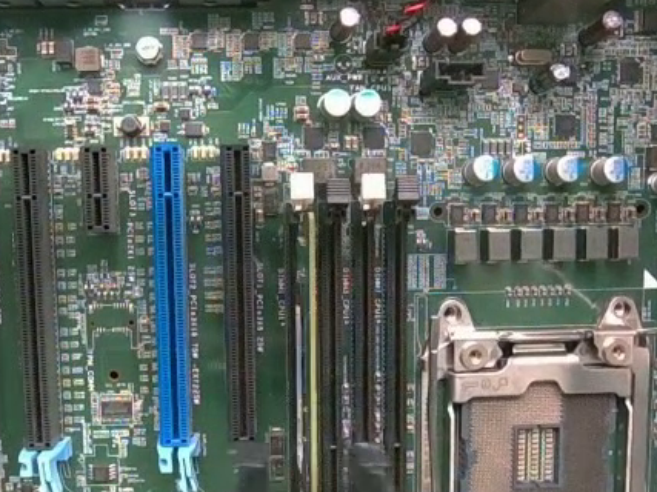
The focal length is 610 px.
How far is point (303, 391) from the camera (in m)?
0.19
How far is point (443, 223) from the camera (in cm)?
19.0
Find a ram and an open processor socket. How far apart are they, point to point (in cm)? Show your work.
Ram: at (314, 346), depth ~ 19.0 cm
Open processor socket: at (530, 434), depth ~ 19.6 cm
Difference in the image plane ~ 7.6 cm
Depth difference = 19.6 - 19.0 = 0.6 cm
Straight-line distance = sqrt(difference in the image plane**2 + depth difference**2) = sqrt(7.6**2 + 0.6**2) = 7.6 cm
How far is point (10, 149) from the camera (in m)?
0.18
